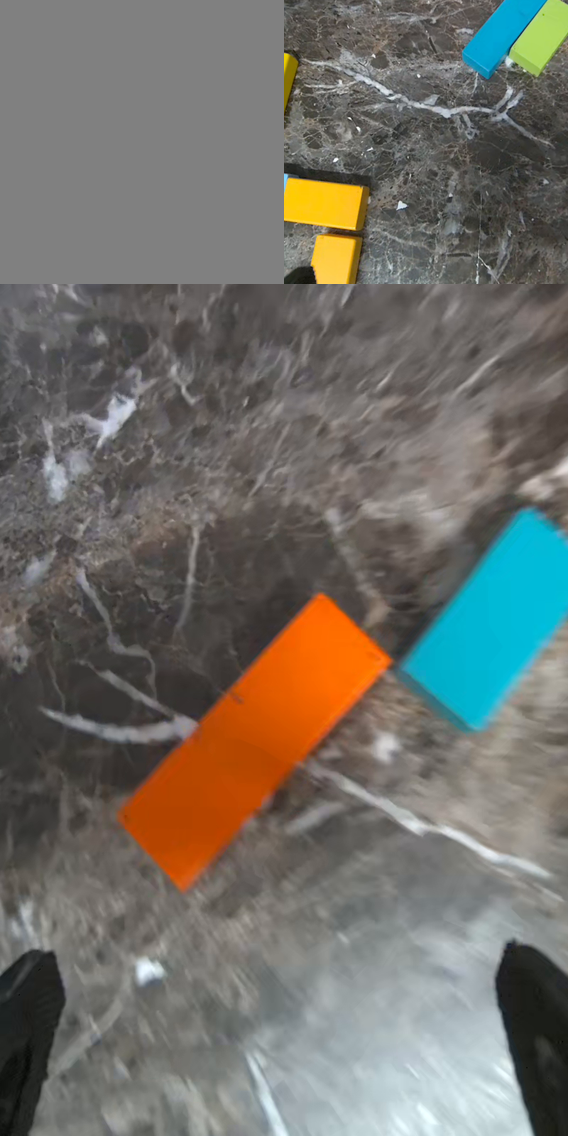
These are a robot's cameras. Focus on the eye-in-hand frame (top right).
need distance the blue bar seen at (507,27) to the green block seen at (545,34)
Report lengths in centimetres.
Approximately 3.2 cm

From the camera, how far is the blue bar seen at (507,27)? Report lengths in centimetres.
Approximately 23.4 cm

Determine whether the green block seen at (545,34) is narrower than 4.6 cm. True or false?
True

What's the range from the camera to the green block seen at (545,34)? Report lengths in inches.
Approximately 9.0 in

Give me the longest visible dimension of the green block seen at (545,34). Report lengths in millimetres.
Approximately 65 mm

